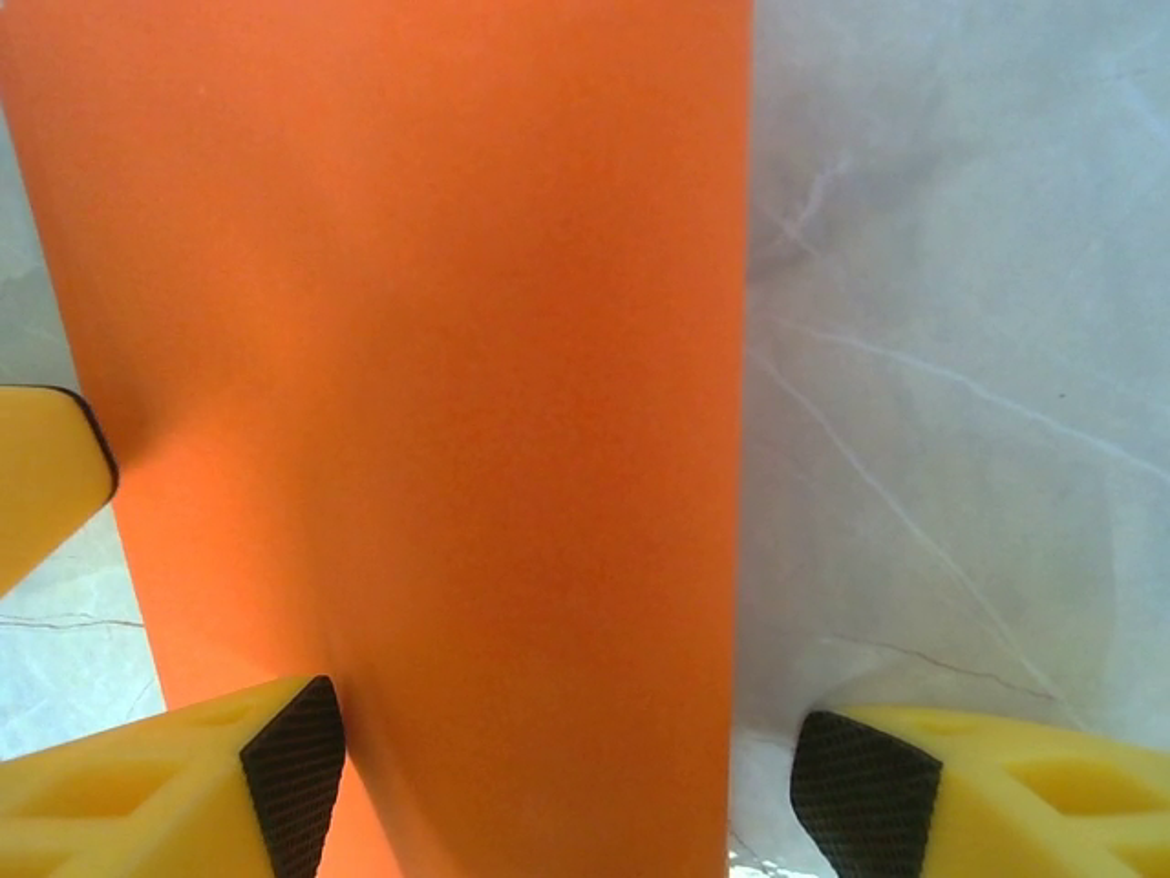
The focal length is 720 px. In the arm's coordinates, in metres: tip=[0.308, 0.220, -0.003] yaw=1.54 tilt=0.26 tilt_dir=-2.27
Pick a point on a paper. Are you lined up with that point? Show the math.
Paper: at (423, 405)
Where the gripper would land: (587, 712)
Error right in the picture ≈ -0.015 m
Error up in the picture ≈ 0.043 m
Picture right, in the arm's axes = (cos(yaw), sin(yaw)) = (cos(1.54), sin(1.54)) = (0.031, 1.000)
Picture up, in the arm's axes = (-sin(yaw), cos(yaw)) = (-1.000, 0.031)
Move = error right * picture right + error up * picture up = -0.015 * (0.031, 1.000) + 0.043 * (-1.000, 0.031) = (-0.043, -0.014) m
Goal = tip + move = (0.308, 0.220) + (-0.043, -0.014) = (0.265, 0.206) m
Length of the move = sqrt((-0.043)^2 + (-0.014)^2) = 0.045 m
Lined up (within 0.02 m)? 0.045 >= 0.02, so no
